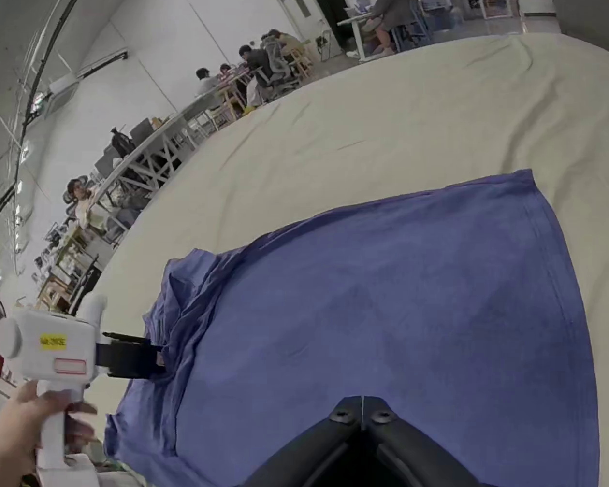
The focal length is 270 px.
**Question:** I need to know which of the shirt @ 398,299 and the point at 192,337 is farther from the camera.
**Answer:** the point at 192,337

